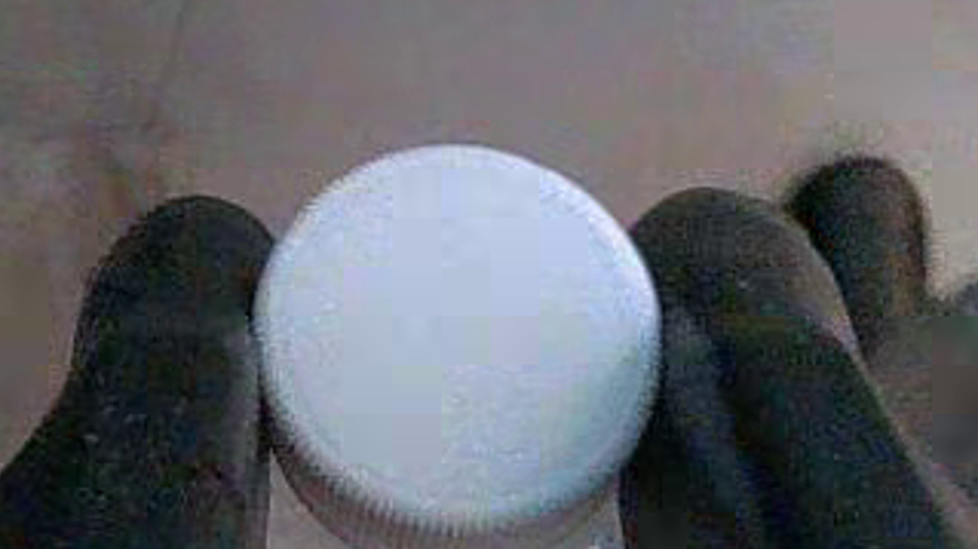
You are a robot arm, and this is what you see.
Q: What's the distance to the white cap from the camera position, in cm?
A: 8.5
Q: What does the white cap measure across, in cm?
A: 2.7
